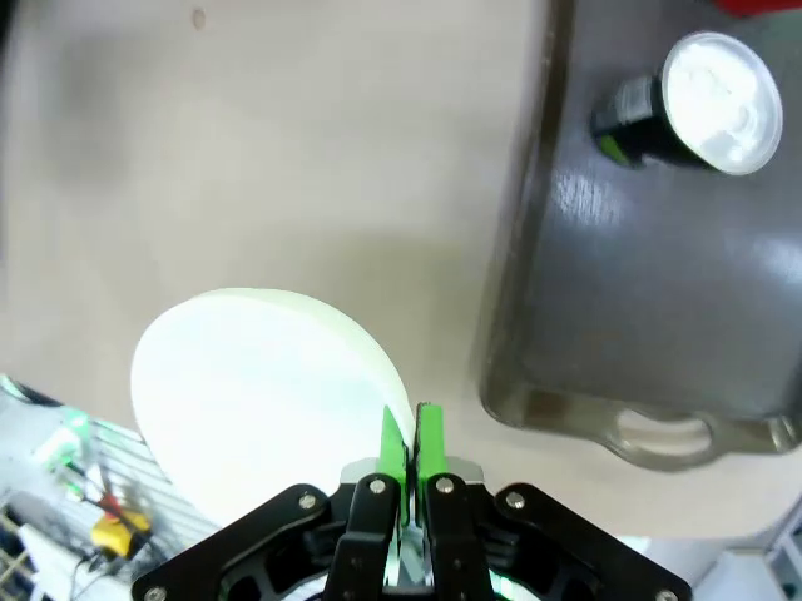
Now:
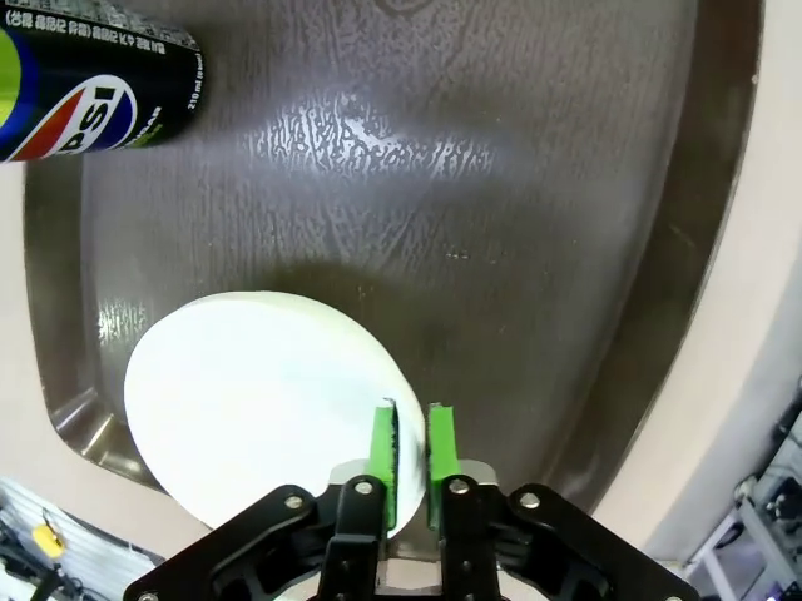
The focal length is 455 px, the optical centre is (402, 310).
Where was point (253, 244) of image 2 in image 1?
[683, 240]
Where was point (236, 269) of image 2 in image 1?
[670, 256]
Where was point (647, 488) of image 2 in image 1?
out of view
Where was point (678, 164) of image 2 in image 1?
out of view
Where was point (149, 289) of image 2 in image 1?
[601, 271]
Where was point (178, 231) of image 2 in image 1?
[634, 228]
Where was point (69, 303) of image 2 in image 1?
[522, 284]
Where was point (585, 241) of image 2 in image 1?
out of view
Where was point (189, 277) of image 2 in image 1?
[637, 261]
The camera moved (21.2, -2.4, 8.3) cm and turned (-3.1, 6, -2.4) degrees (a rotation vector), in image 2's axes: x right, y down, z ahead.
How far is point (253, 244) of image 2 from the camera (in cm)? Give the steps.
Match in image 1: (683, 240)
Lens distortion: too large to triangulate
Depth by eye ~ 17.6 cm
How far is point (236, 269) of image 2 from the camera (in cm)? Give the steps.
Match in image 1: (670, 256)
Lens distortion: too large to triangulate
Depth by eye ~ 18.1 cm
